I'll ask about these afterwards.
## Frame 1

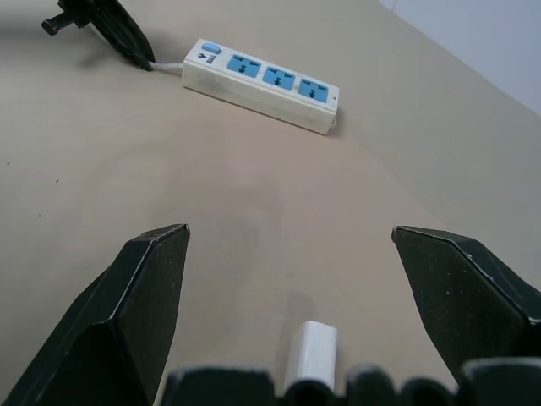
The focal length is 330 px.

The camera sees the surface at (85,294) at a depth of 2.5 in.
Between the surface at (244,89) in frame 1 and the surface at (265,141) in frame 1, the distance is 2.3 in.
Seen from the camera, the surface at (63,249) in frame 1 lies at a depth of 9.1 in.
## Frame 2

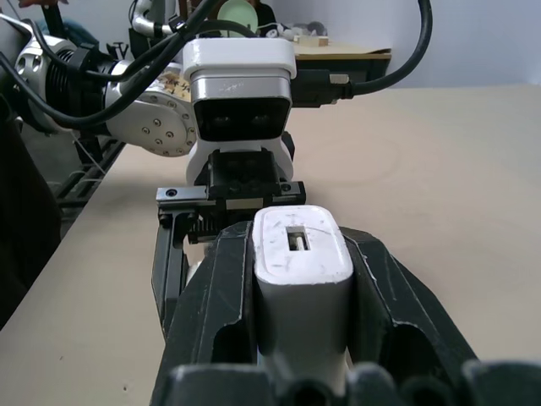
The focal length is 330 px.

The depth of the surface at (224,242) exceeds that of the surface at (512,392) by 1.3 in.
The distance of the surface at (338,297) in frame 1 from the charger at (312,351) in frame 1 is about 2.8 in.
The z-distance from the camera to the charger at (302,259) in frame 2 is 2.8 in.
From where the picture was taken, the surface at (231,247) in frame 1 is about 10.5 in away.
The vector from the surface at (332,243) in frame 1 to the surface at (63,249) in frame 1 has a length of 8.3 in.
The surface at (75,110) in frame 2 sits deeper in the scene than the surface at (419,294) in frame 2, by 6.5 in.
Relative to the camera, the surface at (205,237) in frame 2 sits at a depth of 6.5 in.
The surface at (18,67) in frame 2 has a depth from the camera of 8.7 in.
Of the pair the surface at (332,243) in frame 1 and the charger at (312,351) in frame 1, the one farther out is the surface at (332,243) in frame 1.
